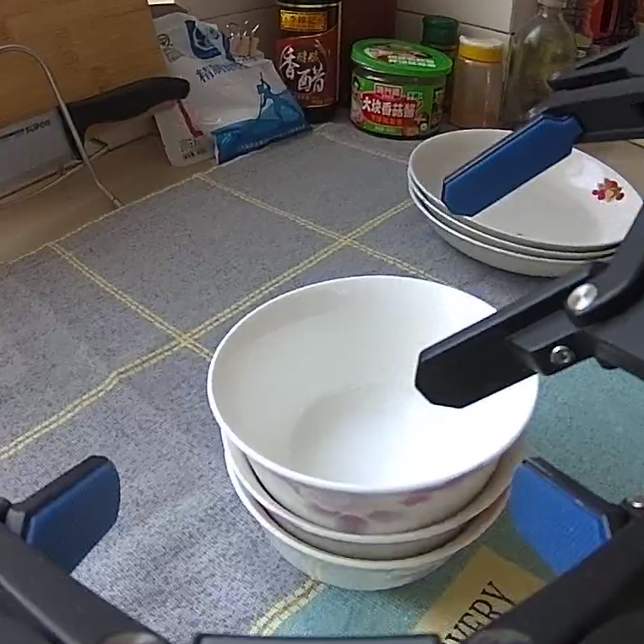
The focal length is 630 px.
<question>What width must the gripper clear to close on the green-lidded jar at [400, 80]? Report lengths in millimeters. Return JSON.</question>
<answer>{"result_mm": 92}</answer>
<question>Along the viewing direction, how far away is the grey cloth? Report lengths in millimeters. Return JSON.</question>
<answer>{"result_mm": 341}</answer>
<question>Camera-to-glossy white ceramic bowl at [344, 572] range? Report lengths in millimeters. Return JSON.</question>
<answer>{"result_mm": 198}</answer>
